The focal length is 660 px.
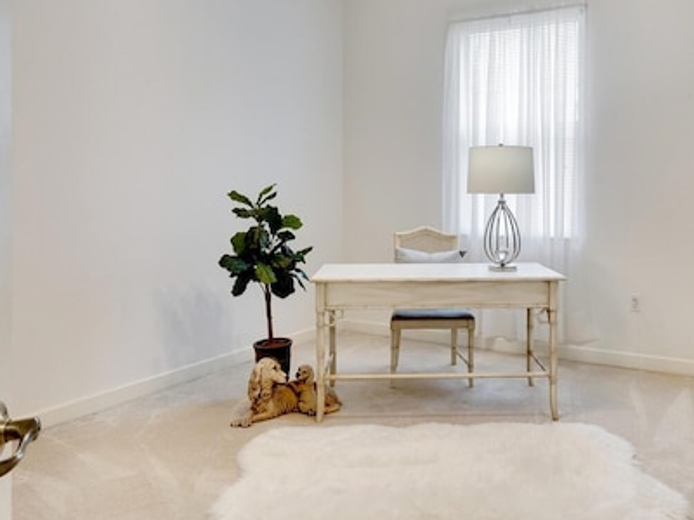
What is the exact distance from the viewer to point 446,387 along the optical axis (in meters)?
3.91

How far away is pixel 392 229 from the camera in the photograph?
5.26m

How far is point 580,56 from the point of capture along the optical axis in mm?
4219

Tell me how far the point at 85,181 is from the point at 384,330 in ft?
8.66

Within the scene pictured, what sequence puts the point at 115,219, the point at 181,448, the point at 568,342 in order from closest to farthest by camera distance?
the point at 181,448 < the point at 115,219 < the point at 568,342

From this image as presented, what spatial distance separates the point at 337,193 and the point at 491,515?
347cm

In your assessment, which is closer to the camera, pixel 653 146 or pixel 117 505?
pixel 117 505

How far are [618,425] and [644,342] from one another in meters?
1.18

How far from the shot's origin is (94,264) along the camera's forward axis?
3.62m

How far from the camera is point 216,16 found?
4.19m

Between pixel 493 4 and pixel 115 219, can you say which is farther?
pixel 493 4

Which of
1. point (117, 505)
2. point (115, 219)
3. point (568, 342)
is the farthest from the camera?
point (568, 342)

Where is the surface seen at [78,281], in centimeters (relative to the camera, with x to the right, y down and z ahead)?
(-136, 10, 355)

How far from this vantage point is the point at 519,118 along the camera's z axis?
4493 mm

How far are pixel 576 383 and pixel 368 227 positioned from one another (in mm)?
2136

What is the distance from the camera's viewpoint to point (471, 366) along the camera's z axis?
3878mm

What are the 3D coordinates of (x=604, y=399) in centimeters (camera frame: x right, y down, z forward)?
(143, 77, 362)

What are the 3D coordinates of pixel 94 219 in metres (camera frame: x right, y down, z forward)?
(-1.31, -0.22, 3.60)

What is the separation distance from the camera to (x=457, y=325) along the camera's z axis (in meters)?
3.75

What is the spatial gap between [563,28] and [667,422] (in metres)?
2.60

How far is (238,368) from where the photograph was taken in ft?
14.6

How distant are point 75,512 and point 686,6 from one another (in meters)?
4.16
